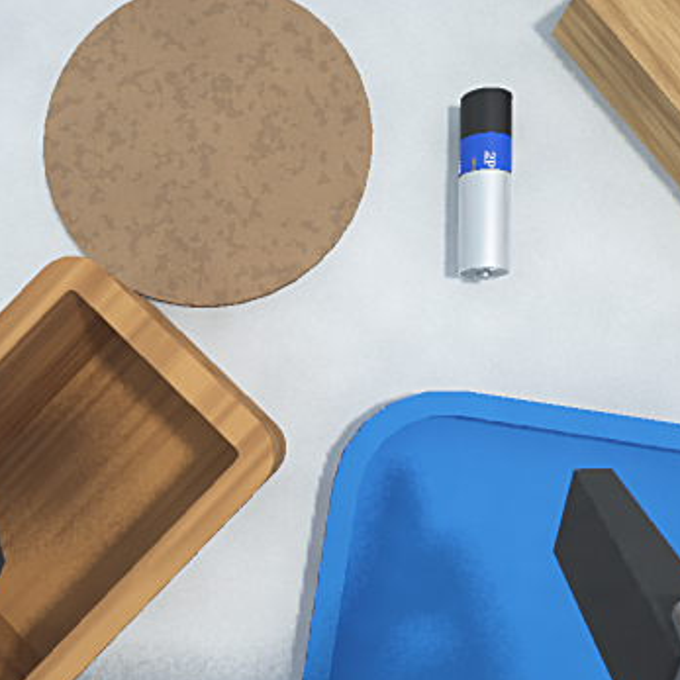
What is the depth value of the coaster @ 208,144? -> 216 mm
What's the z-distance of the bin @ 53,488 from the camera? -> 205 mm
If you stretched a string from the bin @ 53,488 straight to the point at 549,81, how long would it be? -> 186 mm
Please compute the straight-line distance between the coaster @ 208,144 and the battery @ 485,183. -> 79 mm
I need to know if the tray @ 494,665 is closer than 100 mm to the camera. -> nope
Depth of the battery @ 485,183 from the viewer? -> 206 mm
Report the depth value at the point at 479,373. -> 214 mm
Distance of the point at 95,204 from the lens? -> 214 mm
